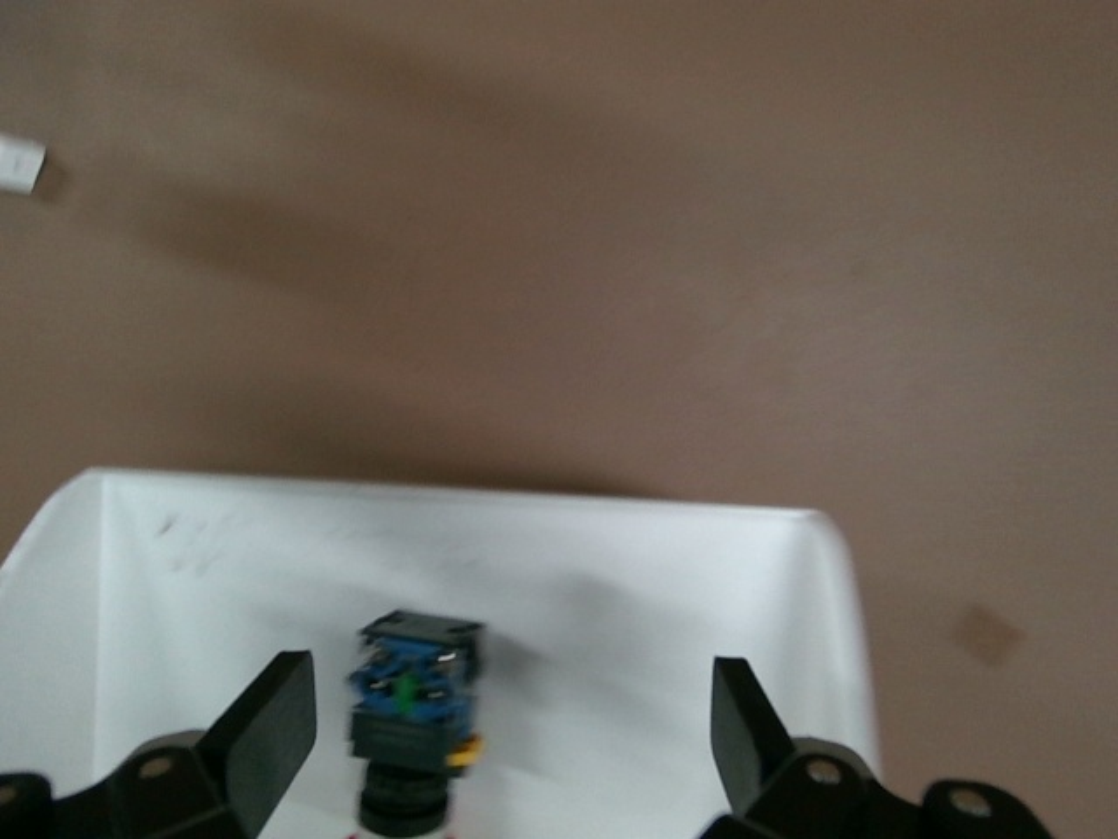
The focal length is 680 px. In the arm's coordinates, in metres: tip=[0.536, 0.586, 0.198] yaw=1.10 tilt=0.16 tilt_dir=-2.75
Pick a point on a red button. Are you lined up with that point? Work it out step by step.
Red button: pixel (416, 701)
Spot straight below the gripper: (557, 588)
Error right in the picture ≈ -0.045 m
Error up in the picture ≈ -0.033 m
Picture right, in the arm's axes = (cos(yaw), sin(yaw)) = (cos(1.10), sin(1.10)) = (0.454, 0.891)
Picture up, in the arm's axes = (-sin(yaw), cos(yaw)) = (-0.891, 0.454)
Move = error right · picture right + error up · picture up = -0.045 · (0.454, 0.891) + (-0.033) · (-0.891, 0.454) = (0.009, -0.055) m
New position = tip + move = (0.536, 0.586) + (0.009, -0.055) = (0.545, 0.531) m
Distance to move = √(0.009² + (-0.055)²) = 0.056 m
Lined up (within 0.02 m)? 0.056 ≥ 0.02, so no
